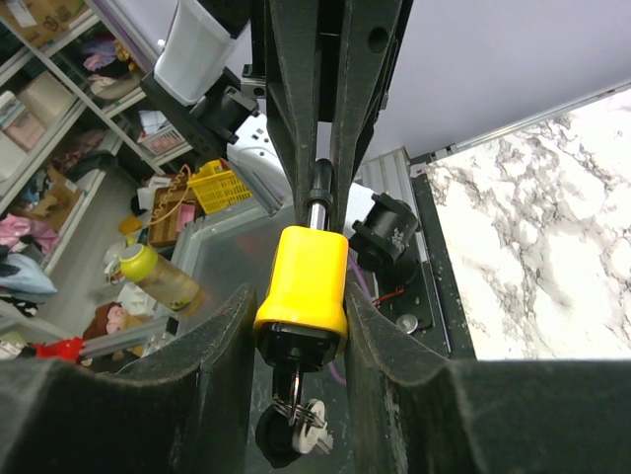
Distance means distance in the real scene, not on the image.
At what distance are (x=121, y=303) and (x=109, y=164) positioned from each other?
92.0 cm

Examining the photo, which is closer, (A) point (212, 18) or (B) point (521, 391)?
(B) point (521, 391)

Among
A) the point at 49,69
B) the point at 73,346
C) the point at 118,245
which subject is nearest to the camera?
the point at 73,346

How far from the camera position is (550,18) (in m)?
0.577

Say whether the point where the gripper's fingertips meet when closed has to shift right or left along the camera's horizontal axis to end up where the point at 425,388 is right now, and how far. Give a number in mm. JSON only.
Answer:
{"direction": "right", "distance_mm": 18}

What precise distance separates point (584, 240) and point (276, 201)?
555mm

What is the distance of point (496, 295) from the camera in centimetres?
50.4

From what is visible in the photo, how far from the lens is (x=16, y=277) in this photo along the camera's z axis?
1.546m

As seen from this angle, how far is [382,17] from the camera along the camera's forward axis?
0.485 ft

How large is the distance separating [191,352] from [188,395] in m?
0.018

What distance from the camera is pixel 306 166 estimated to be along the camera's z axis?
0.520 feet

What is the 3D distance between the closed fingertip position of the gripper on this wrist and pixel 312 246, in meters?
0.032

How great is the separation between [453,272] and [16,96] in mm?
2362

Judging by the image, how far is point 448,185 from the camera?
0.657 m

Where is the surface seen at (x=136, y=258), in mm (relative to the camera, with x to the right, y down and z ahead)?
(-315, 33, 669)

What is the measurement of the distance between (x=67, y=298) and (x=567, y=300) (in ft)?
7.846

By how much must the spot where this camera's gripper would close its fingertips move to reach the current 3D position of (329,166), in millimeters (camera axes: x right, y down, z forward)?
(11, -50, 13)

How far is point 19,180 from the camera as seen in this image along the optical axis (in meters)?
1.783

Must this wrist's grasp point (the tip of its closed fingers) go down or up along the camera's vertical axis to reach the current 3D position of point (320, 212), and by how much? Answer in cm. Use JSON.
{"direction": "up", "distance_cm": 2.9}

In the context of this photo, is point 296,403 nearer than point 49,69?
Yes

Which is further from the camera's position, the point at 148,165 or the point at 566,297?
the point at 148,165

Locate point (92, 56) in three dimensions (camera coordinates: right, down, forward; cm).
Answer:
(-119.0, -95.9, 201.6)

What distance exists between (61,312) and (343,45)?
2418mm

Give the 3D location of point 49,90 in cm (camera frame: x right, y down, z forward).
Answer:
(-147.2, -81.5, 209.8)

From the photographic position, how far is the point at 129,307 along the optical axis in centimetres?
184.1

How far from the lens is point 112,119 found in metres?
2.237

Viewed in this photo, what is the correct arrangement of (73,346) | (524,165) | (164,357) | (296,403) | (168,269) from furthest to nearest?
(73,346)
(168,269)
(524,165)
(296,403)
(164,357)
